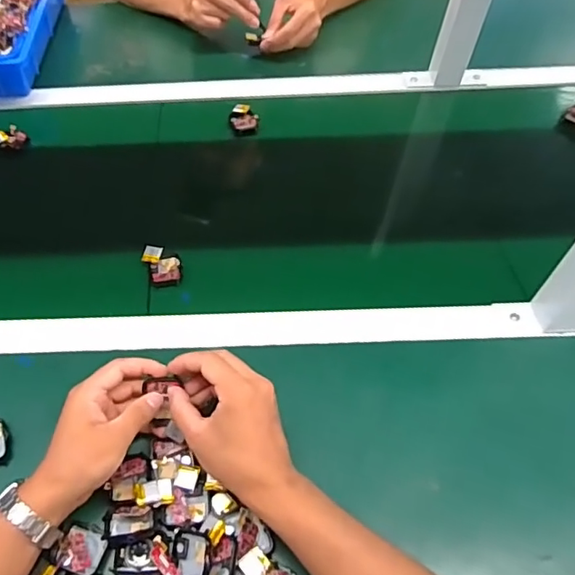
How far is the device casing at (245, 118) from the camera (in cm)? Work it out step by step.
Edges: (243, 103), (243, 136)
Physical span ≈ 4.7 cm
Span in pixels = 136 - 103 = 33 px
Focal length ≈ 530 px
Distance = focal length * physical span / span in pixels = 530 * 4.7 / 33 = 75.5 cm
